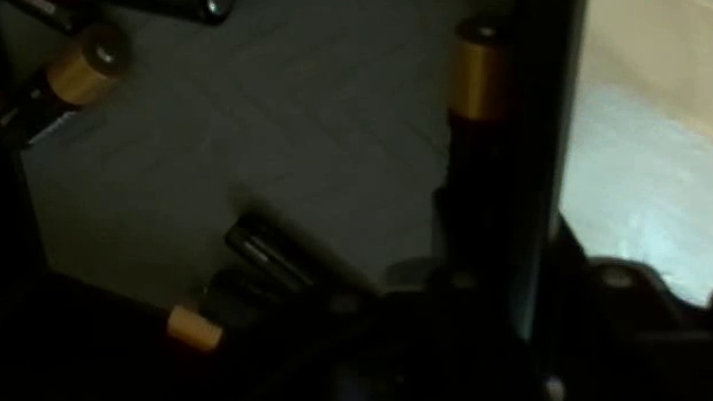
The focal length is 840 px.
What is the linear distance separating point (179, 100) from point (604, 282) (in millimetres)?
113

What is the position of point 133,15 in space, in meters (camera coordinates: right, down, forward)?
(-0.051, -0.042, 0.190)

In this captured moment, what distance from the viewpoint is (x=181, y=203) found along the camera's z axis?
0.731ft

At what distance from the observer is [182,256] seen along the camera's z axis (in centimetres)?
23.5

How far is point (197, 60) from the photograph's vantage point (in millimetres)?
191

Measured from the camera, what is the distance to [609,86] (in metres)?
0.204

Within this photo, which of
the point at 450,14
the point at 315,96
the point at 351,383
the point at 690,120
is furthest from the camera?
the point at 690,120

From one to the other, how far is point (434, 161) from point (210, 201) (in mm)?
65

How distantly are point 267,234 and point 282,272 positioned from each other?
0.034ft

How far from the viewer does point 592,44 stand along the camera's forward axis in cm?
21.1

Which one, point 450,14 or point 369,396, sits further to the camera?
point 450,14

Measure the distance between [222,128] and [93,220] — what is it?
0.212ft

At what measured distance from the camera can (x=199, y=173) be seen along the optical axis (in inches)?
8.41

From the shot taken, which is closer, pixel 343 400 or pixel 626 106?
pixel 343 400

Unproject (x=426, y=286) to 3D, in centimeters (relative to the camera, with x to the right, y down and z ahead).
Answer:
(1.1, 1.3, 13.2)

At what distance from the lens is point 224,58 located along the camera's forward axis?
18.7cm

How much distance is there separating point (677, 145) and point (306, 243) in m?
0.094

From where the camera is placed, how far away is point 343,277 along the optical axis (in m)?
0.215

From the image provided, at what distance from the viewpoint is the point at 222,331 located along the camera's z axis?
22.1 cm

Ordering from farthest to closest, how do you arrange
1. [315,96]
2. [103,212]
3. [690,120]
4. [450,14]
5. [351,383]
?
[103,212], [690,120], [315,96], [450,14], [351,383]

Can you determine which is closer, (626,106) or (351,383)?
(351,383)

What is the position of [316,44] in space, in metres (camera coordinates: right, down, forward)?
(-0.009, -0.033, 0.176)

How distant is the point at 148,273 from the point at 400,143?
10.0 centimetres
